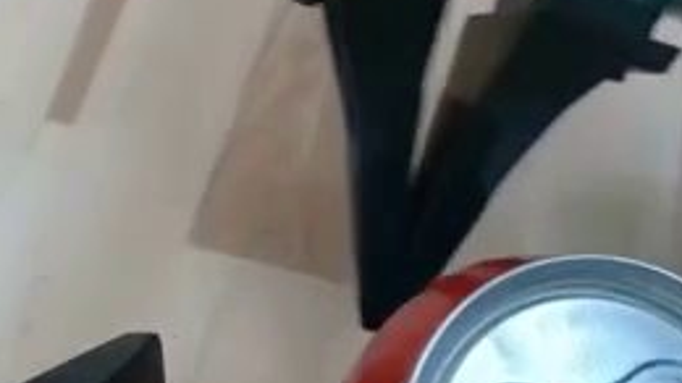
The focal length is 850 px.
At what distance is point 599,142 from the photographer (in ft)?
0.829

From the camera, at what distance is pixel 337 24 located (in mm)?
152

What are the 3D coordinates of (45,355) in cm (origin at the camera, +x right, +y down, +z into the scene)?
(-7.8, 4.4, 22.6)

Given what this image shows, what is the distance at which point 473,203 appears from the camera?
16.6 cm

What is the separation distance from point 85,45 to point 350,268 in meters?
0.107

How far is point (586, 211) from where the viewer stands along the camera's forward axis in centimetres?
24.4

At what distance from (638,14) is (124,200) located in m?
0.151

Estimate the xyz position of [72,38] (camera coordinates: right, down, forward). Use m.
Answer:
(-0.082, -0.046, 0.263)

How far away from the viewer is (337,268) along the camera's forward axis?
23.6 cm

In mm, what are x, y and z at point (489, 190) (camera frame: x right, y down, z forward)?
(29, 0, 165)

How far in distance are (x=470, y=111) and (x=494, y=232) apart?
8.6 centimetres

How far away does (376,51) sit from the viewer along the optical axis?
0.154 meters

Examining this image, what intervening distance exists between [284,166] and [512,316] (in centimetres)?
14.4

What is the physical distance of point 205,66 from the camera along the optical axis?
260 millimetres

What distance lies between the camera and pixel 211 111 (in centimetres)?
25.4

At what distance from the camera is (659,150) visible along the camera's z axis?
0.252m
